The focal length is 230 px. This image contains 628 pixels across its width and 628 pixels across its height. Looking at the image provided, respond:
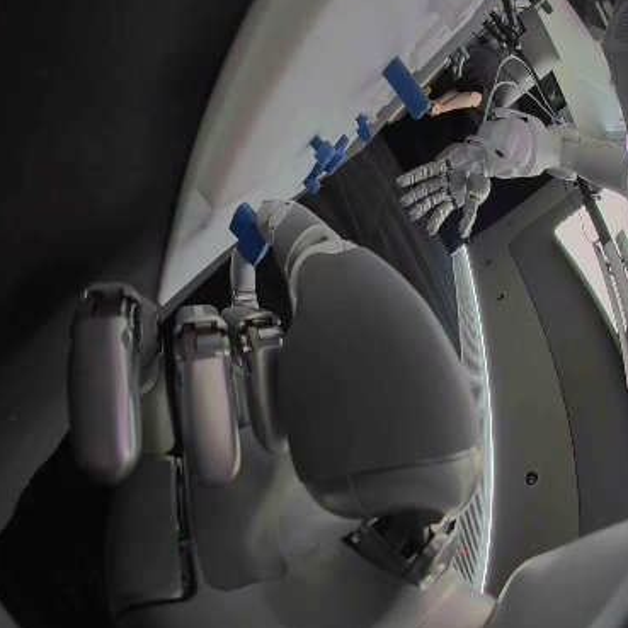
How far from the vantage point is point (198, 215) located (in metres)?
0.113

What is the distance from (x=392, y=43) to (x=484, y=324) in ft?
8.428

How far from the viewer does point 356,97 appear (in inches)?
5.08

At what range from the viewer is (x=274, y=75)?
0.056 m

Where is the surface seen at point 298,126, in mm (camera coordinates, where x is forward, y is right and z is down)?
(96, -7, -73)

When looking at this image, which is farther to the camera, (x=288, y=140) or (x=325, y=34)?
(x=288, y=140)

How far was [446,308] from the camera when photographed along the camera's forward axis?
6.919ft

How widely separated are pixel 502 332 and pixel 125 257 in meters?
2.463

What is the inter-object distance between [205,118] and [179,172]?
0.081 ft

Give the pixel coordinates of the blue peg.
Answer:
(249, 228)

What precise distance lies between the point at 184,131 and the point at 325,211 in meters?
0.966

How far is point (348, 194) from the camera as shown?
1184 mm

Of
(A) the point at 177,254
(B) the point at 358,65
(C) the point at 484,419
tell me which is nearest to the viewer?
(B) the point at 358,65

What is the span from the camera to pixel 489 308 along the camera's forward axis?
2059mm

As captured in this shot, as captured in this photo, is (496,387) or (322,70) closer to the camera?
(322,70)

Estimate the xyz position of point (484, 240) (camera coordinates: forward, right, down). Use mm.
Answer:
(2805, 2540, -797)

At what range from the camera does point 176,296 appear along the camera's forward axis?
198mm

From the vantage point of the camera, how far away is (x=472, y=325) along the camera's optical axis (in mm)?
2110
